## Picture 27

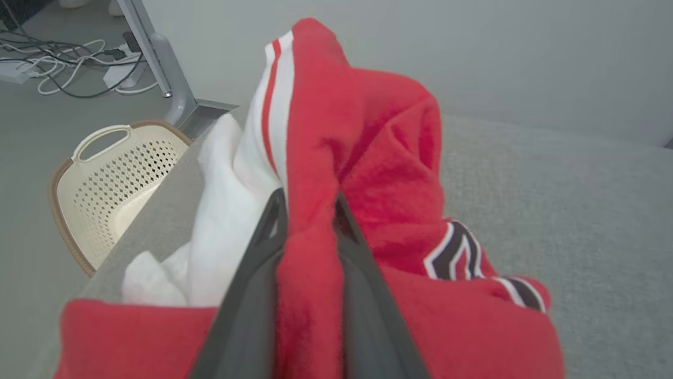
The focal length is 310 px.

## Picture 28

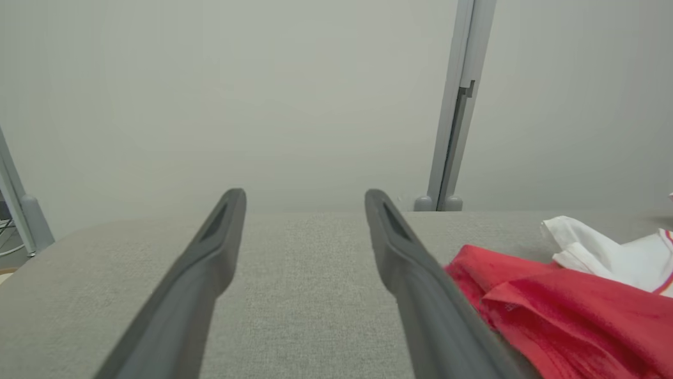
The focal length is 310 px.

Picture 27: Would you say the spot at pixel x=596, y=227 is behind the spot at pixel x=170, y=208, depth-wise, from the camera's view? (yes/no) No
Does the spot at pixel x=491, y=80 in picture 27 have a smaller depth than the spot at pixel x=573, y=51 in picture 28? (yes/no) Yes
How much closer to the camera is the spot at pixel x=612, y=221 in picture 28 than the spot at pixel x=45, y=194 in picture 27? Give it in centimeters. 25.1 cm
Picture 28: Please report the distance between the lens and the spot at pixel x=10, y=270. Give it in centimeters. Around 60.4 cm
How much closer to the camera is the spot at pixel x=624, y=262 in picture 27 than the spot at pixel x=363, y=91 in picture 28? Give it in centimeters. 43.9 cm
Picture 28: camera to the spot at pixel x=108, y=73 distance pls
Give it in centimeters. Around 57.9 cm
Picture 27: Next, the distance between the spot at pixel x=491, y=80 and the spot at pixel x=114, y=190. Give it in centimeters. Around 72.5 cm
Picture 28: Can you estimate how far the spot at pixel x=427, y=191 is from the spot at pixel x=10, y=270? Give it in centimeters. Around 93.1 cm
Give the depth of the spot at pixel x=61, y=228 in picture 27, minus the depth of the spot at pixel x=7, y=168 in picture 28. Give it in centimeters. -21.1 cm
